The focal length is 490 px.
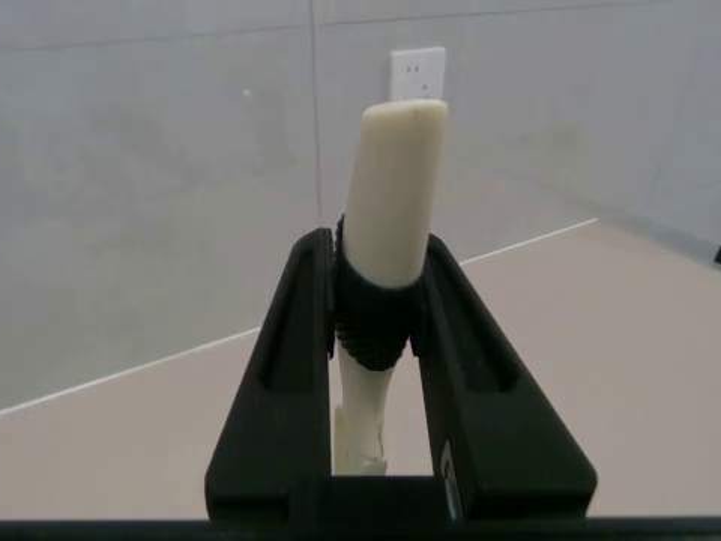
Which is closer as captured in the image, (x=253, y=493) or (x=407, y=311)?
(x=253, y=493)

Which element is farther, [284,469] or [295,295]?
[295,295]

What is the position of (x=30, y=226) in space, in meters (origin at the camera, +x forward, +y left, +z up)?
(0.402, 0.281, 0.038)

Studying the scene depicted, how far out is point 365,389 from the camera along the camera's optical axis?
12.2 cm

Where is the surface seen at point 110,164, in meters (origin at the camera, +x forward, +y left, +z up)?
(0.413, 0.216, 0.091)

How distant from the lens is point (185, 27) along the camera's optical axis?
1.307 ft

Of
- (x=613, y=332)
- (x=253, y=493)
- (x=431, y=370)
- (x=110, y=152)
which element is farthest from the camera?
(x=613, y=332)

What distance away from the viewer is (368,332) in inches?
4.03

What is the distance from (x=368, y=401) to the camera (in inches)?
4.96

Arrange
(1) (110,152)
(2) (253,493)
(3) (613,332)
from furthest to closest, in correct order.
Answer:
(3) (613,332) > (1) (110,152) > (2) (253,493)

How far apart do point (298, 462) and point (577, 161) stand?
0.785 meters

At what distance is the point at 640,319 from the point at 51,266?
0.644 meters

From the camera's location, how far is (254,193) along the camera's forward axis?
1.638 feet

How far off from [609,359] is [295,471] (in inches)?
22.30

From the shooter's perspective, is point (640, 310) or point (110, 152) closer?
point (110, 152)

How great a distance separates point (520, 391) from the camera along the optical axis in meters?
0.076

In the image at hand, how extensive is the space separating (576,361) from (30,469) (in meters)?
0.546

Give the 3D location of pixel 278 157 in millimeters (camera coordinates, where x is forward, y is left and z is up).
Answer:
(495, 84, 114)

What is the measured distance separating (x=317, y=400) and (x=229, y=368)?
474mm

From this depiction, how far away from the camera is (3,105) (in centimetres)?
35.5

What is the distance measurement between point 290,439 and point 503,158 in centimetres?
65.6

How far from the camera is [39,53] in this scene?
0.353 m

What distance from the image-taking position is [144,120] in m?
0.413
